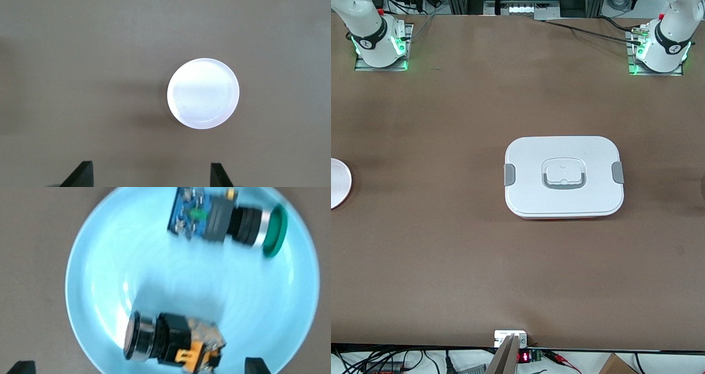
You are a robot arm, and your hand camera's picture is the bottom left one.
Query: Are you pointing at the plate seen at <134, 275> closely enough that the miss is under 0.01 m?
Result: No
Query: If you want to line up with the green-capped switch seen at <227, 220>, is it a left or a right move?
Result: Right
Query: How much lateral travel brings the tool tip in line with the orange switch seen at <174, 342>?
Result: Right: 0.017 m
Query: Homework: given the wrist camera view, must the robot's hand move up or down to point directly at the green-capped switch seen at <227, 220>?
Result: Up
